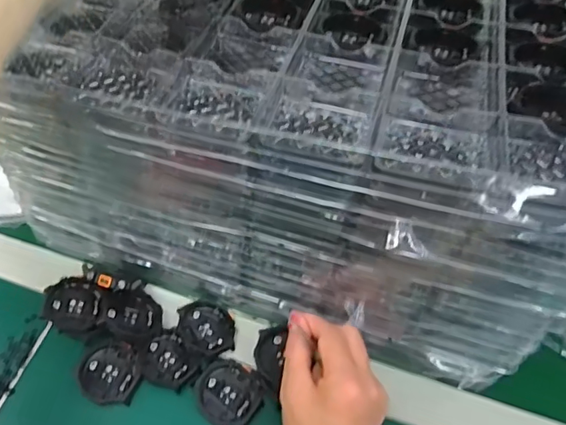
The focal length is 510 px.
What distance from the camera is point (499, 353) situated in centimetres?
39.8

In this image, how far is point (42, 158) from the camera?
39.8 centimetres

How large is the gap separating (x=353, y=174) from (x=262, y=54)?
0.13 m

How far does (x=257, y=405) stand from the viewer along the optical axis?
404 mm

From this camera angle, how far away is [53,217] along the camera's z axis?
0.45 m

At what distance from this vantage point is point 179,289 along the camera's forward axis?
1.547ft

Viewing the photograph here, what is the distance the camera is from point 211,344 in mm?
428

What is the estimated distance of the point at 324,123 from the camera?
0.33 meters

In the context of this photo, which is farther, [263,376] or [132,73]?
[263,376]

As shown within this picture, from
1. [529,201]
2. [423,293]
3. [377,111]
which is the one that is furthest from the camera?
[423,293]

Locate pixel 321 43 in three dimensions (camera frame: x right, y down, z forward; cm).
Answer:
(2.8, -13.0, 38.8)

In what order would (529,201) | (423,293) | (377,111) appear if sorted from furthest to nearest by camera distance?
(423,293)
(377,111)
(529,201)

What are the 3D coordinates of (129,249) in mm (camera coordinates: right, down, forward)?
(-135, 33, 437)

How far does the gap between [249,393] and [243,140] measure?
212 millimetres

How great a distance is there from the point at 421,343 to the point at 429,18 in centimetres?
26.1

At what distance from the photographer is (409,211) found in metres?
0.32

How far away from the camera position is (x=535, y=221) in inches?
11.20

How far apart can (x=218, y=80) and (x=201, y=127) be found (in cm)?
5.0

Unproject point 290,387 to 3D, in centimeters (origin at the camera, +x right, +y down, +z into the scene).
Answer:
(0.4, 12.2, 36.3)

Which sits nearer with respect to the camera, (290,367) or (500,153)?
(500,153)

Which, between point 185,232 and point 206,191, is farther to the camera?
point 185,232

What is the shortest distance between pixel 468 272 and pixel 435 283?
2.5cm

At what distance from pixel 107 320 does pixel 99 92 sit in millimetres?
183
